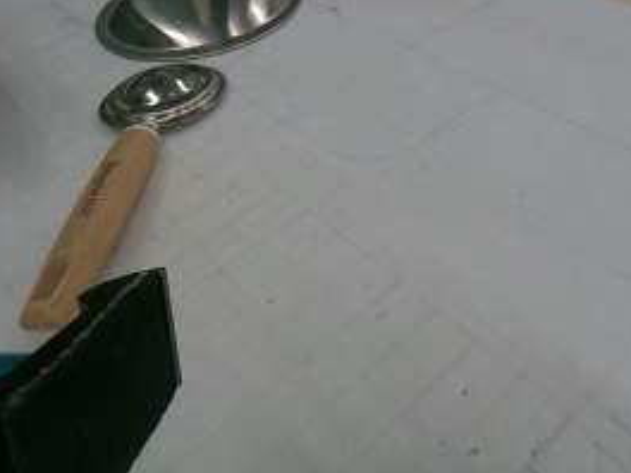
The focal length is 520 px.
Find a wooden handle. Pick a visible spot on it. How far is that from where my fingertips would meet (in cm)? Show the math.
Where the fingertips would meet: pixel (406, 294), depth ≈ 11.2 cm
Wooden handle: pixel (72, 268), depth ≈ 19.1 cm
Ahead = object depth - fingertip depth = 19.1 - 11.2 = 7.9 cm
Right of the fingertips ≈ -11.7 cm
Down from the fingertips ≈ -0.5 cm
Straight-line distance = √(ahead² + right² + down²) = √(7.9² + (-11.7)² + (-0.5)²) = 14.1 cm
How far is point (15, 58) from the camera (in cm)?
34.8
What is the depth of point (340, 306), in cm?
20.0
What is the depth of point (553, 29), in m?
0.319
